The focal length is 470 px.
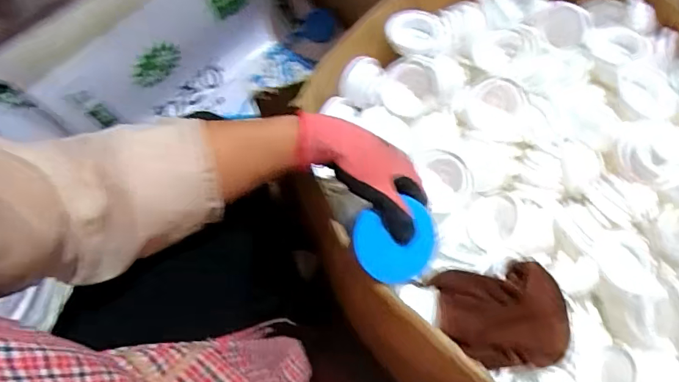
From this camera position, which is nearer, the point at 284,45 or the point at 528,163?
the point at 528,163

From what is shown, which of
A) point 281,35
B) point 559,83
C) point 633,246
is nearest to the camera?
point 633,246

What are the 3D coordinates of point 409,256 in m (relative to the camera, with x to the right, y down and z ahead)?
(0.068, 0.062, 0.442)

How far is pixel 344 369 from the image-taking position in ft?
2.50

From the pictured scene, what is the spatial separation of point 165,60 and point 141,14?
3.90 inches

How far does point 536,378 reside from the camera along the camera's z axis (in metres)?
0.47

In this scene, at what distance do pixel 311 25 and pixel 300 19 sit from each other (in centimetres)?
3.4

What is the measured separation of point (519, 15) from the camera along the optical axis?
63.3cm

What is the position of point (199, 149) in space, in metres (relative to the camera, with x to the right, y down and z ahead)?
(-0.116, -0.035, 0.410)

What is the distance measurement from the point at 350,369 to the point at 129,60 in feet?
2.20

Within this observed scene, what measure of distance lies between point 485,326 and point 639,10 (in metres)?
0.49

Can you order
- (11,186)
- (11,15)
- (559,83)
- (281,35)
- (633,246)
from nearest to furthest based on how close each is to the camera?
(11,186), (633,246), (559,83), (11,15), (281,35)

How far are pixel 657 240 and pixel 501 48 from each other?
32.6cm

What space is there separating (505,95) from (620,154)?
0.520ft

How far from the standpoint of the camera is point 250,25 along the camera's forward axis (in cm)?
98.4

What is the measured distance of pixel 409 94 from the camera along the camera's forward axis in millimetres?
622

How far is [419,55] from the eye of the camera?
602 mm

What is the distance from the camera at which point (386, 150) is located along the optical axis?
44.4cm

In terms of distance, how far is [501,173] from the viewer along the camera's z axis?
0.60 m

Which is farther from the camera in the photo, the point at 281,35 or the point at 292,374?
the point at 281,35

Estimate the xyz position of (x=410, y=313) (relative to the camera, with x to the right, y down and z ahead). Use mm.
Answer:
(69, 116, 441)

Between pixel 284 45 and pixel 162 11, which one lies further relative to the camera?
pixel 284 45

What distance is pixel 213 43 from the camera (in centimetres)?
95.9
